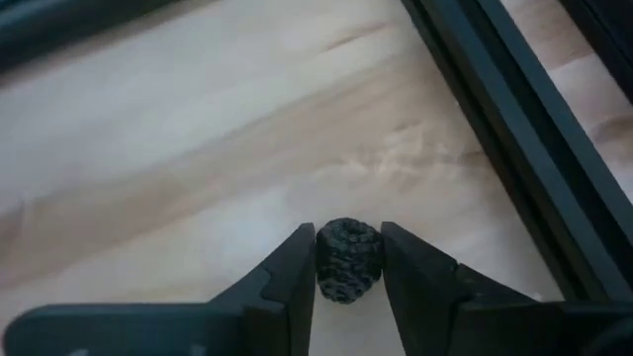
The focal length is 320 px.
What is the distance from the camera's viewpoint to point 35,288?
12.1cm

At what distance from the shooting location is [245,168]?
12.1cm

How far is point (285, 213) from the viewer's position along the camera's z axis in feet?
0.38

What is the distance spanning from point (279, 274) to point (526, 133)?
0.09 metres

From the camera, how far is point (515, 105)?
99 mm

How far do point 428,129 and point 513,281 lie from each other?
0.06 metres

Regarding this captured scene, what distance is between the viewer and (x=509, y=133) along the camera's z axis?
0.324 ft

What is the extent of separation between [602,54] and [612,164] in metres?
0.04

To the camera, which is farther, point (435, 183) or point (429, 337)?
point (435, 183)

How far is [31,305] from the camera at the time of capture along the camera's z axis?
4.70 inches

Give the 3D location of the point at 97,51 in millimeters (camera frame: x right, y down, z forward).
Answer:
(-97, -56, 139)

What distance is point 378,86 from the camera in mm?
122

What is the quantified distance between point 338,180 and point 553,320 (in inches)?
3.31

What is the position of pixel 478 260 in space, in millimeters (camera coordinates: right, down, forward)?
(53, 27, 106)

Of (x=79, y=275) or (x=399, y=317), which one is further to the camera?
(x=79, y=275)

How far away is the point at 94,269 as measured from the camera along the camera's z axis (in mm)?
120
